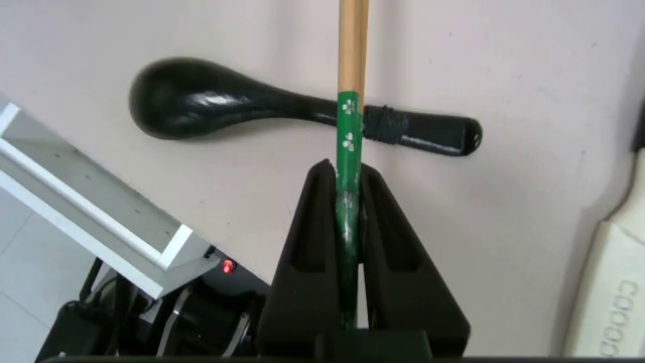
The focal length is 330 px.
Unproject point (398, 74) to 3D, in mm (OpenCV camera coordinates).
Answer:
(39, -54, 160)

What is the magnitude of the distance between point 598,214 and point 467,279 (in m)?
0.070

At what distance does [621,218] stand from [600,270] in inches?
1.00

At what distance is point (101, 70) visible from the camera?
0.164 m

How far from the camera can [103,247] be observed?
1.333 ft

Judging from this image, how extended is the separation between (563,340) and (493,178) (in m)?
0.079

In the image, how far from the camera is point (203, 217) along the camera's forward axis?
156 mm

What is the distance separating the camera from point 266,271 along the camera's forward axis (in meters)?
0.153

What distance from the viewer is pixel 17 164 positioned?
1.484 ft

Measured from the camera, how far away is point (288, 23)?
163mm

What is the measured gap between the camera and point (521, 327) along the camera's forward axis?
0.148 meters

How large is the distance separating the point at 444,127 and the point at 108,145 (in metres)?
0.163

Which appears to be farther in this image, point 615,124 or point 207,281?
point 207,281

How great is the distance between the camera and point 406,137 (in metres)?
0.150

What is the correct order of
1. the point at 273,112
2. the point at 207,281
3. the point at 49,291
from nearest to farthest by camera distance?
1. the point at 273,112
2. the point at 207,281
3. the point at 49,291

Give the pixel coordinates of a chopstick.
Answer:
(353, 61)

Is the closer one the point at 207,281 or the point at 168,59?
the point at 168,59

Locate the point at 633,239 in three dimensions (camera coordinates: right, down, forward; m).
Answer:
(0.138, 0.024, 0.140)
